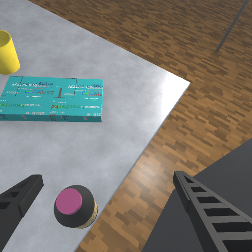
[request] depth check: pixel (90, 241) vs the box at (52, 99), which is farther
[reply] Pixel (90, 241)
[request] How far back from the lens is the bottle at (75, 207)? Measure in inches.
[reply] Approximately 8.5 inches
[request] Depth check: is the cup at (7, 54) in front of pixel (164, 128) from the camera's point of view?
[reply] Yep
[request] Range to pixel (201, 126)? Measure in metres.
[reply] Approximately 1.562 metres
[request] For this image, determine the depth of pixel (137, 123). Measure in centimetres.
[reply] Approximately 44.6 centimetres
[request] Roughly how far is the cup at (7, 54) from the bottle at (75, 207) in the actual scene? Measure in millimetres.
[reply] Approximately 441 millimetres
